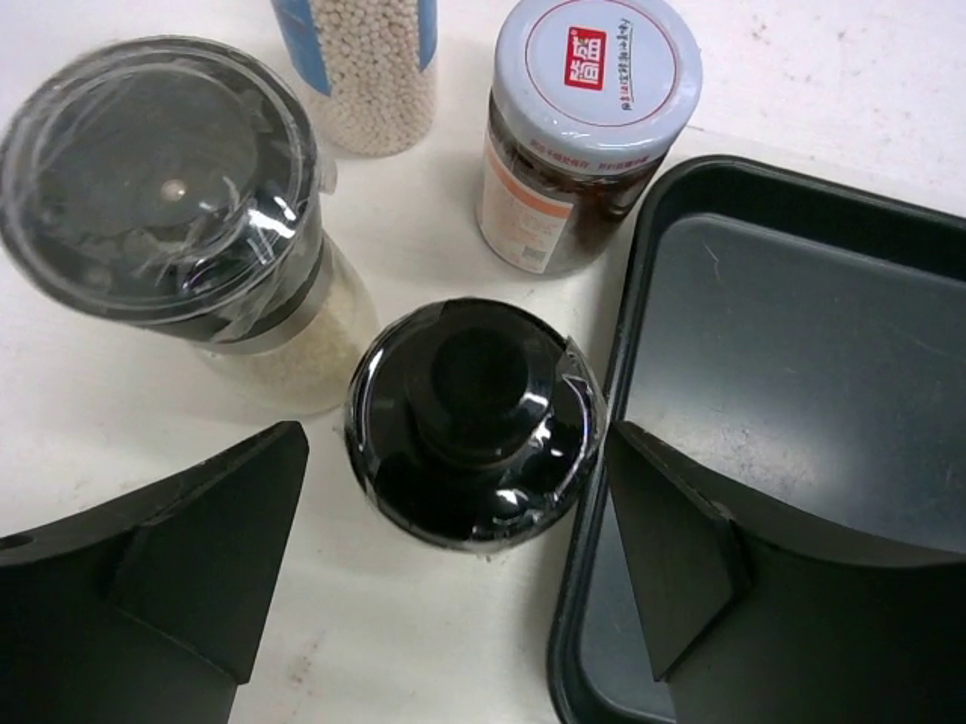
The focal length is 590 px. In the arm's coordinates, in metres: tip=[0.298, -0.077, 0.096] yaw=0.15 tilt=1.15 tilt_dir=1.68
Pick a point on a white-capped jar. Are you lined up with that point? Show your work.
White-capped jar: pixel (595, 94)
Where the gripper would land if lowered vertically: (453, 435)
Gap right in the picture: about 0.040 m
Gap up in the picture: about 0.096 m
Picture right, in the arm's axes = (cos(yaw), sin(yaw)) = (cos(0.15), sin(0.15)) = (0.989, 0.149)
Picture up, in the arm's axes = (-sin(yaw), cos(yaw)) = (-0.149, 0.989)
Move = gap right * picture right + gap up * picture up = 0.040 * (0.989, 0.149) + 0.096 * (-0.149, 0.989) = (0.025, 0.101) m
New position = tip + move = (0.298, -0.077) + (0.025, 0.101) = (0.323, 0.024) m
Length of the move = sqrt(0.025^2 + 0.101^2) = 0.104 m
Lined up (within 0.02 m)? 0.104 >= 0.02, so no
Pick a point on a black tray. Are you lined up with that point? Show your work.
Black tray: pixel (796, 350)
Where the gripper would land if lowered vertically: (453, 435)
Gap right in the picture: about 0.153 m
Gap up in the picture: about 0.051 m
Picture right, in the arm's axes = (cos(yaw), sin(yaw)) = (cos(0.15), sin(0.15)) = (0.989, 0.149)
Picture up, in the arm's axes = (-sin(yaw), cos(yaw)) = (-0.149, 0.989)
Move = gap right * picture right + gap up * picture up = 0.153 * (0.989, 0.149) + 0.051 * (-0.149, 0.989) = (0.144, 0.073) m
New position = tip + move = (0.298, -0.077) + (0.144, 0.073) = (0.442, -0.004) m
Length of the move = sqrt(0.144^2 + 0.073^2) = 0.161 m
Lined up (within 0.02 m)? 0.161 >= 0.02, so no
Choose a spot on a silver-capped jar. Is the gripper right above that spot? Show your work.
Silver-capped jar: pixel (166, 172)
Where the gripper would land if lowered vertically: (453, 435)
Gap right in the picture: about -0.057 m
Gap up in the picture: about 0.043 m
Picture right, in the arm's axes = (cos(yaw), sin(yaw)) = (cos(0.15), sin(0.15)) = (0.989, 0.149)
Picture up, in the arm's axes = (-sin(yaw), cos(yaw)) = (-0.149, 0.989)
Move = gap right * picture right + gap up * picture up = -0.057 * (0.989, 0.149) + 0.043 * (-0.149, 0.989) = (-0.063, 0.034) m
New position = tip + move = (0.298, -0.077) + (-0.063, 0.034) = (0.235, -0.043) m
Length of the move = sqrt((-0.063)^2 + 0.034^2) = 0.072 m
Lined up (within 0.02 m)? 0.072 >= 0.02, so no
